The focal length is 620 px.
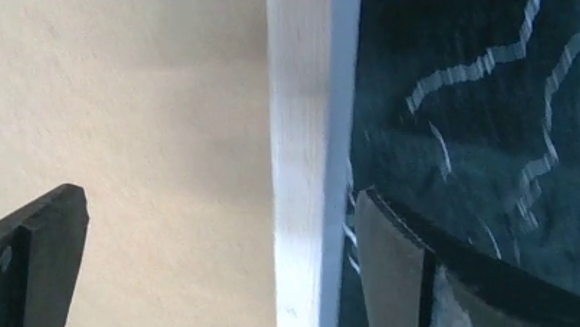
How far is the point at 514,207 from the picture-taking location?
0.552ft

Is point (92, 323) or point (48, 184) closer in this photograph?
point (48, 184)

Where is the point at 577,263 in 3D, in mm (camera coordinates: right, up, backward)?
(76, -26, -172)

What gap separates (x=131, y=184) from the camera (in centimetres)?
21.6

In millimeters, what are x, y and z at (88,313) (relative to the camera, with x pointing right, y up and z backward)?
(-96, -71, -293)

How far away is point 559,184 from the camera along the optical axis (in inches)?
6.24

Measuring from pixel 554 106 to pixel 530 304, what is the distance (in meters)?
0.082

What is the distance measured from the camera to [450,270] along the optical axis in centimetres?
9.1

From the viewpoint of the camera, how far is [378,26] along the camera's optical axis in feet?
0.492

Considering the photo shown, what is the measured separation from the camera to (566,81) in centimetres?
14.1

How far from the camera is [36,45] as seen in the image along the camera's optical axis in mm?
190

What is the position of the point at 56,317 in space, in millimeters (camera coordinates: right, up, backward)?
(-47, -31, -124)

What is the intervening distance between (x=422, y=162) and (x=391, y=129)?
0.013 m

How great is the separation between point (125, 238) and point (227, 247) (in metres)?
0.048

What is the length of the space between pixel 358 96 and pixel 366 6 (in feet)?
0.087

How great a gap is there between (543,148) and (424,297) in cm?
7.6

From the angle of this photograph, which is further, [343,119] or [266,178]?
[266,178]

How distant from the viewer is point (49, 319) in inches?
4.64

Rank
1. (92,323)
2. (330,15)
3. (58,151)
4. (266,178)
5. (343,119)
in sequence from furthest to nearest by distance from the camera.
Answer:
1. (92,323)
2. (58,151)
3. (266,178)
4. (343,119)
5. (330,15)

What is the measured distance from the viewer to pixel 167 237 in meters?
0.227

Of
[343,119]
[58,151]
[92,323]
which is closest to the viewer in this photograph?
[343,119]

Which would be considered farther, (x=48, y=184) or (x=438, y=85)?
(x=48, y=184)

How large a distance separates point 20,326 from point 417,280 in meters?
0.065
